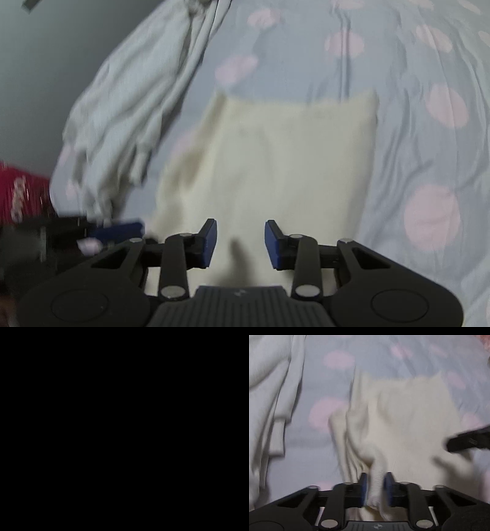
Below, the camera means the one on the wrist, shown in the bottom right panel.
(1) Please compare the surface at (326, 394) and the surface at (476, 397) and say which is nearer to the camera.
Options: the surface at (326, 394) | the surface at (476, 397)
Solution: the surface at (326, 394)
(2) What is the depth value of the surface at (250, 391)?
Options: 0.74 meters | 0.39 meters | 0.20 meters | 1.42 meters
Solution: 0.20 meters
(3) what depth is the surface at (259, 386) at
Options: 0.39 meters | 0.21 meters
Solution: 0.21 meters
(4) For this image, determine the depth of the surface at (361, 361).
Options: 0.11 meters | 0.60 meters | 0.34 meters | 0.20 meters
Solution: 0.34 meters
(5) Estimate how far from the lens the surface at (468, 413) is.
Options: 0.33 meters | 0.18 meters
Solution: 0.33 meters
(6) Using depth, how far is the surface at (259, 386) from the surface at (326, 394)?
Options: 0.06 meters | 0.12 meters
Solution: 0.12 meters
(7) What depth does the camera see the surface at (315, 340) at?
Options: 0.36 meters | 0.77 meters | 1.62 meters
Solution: 0.36 meters
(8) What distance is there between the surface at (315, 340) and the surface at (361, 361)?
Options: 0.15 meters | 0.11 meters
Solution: 0.15 meters
